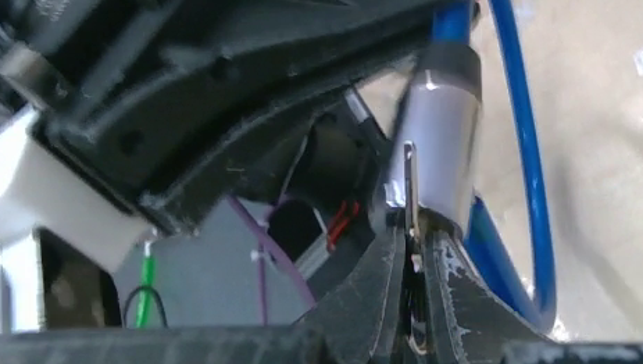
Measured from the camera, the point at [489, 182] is 41.8 cm away.
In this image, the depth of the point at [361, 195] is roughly 48.5 cm.
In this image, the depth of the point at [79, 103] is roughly 17.6 cm.
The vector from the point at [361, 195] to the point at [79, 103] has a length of 32.6 cm.
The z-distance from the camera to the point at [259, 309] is 54.3 cm.
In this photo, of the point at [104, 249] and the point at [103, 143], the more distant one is the point at [104, 249].
